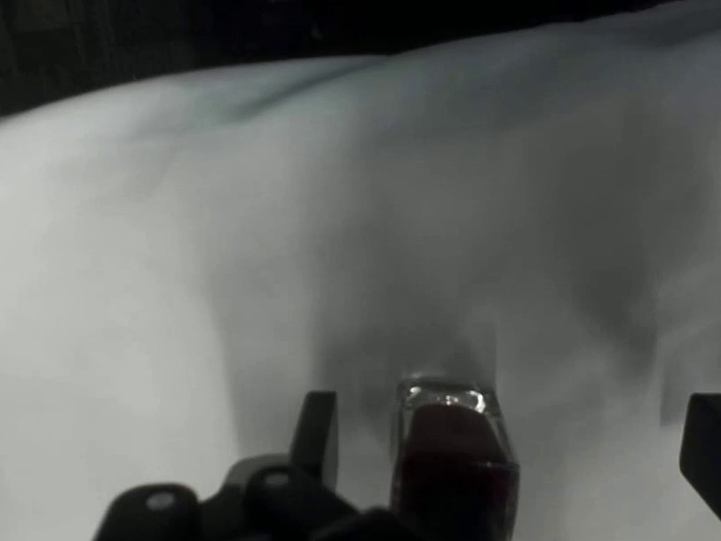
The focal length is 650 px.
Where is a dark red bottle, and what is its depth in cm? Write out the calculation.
Position in the image: (455, 470)
Edge pixels: (394, 466), (518, 474)
Span in the image = sqrt((518 - 394)**2 + (474 - 466)**2) = 124 px
Physical span ~ 2.7 cm
Distance from the camera = focal length * physical span / span in the image = 650 * 2.7 / 124 = 14.2 cm
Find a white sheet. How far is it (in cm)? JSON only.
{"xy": [67, 400], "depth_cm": 18.2}
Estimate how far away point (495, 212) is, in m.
0.166
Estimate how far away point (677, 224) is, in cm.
16.5
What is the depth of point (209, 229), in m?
0.169
